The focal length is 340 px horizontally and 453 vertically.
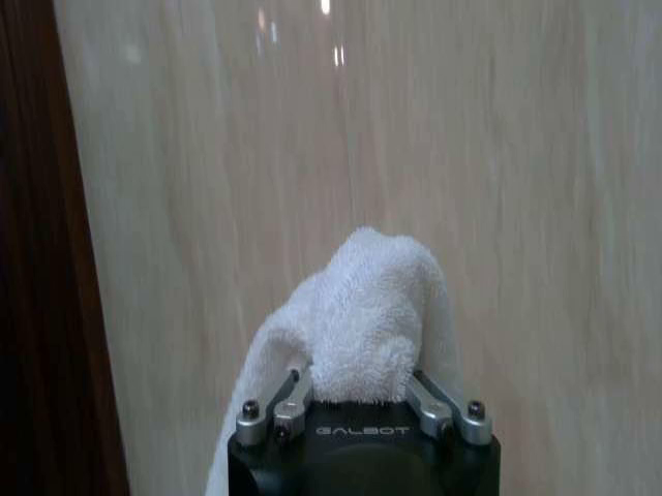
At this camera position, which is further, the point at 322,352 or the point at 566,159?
the point at 566,159

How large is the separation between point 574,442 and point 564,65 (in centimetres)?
21.3

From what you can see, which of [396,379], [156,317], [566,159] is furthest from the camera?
[156,317]

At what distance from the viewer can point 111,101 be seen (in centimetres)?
27.2

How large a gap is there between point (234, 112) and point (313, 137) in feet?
0.216

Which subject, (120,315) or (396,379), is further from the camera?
(120,315)

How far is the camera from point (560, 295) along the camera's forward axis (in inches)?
9.80

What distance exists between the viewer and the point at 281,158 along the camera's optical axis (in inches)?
10.37

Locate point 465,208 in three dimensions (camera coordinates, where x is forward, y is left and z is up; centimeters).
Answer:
(25.1, -9.9, 2.5)

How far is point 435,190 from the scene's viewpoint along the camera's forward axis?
0.830 ft

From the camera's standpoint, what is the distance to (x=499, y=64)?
0.243m

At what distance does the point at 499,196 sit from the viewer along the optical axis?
24.9cm

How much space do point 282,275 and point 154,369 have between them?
0.127 metres

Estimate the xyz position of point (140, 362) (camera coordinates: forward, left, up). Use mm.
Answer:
(283, 167, -71)

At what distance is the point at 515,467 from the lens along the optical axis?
261 mm

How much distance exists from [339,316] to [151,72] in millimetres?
224

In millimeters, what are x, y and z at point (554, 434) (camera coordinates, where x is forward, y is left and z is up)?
(256, -170, -106)

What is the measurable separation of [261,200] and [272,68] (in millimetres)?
78

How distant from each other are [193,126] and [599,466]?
37.4cm

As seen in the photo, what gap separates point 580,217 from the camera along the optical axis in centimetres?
24.4

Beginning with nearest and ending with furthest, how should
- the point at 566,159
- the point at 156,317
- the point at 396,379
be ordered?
the point at 396,379 < the point at 566,159 < the point at 156,317

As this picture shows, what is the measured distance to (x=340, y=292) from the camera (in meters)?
0.175
